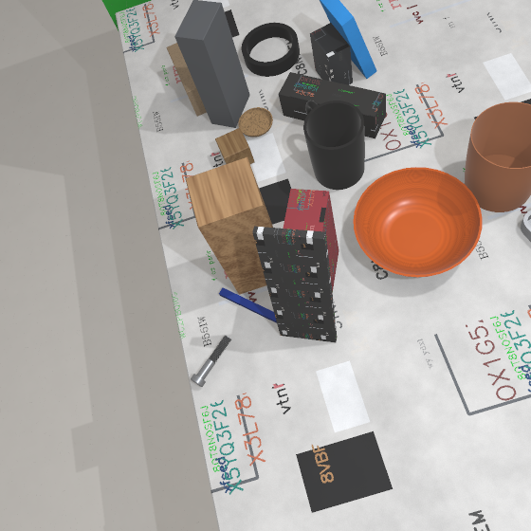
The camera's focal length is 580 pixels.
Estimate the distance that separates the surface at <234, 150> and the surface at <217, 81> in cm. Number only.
10
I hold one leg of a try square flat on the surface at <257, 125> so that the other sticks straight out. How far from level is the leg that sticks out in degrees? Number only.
90
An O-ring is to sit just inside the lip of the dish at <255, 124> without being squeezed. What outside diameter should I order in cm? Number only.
5
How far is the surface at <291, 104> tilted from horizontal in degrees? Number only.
90
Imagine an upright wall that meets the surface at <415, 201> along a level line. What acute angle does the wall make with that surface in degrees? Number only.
57
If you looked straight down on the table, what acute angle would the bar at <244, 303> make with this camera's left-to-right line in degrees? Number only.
30
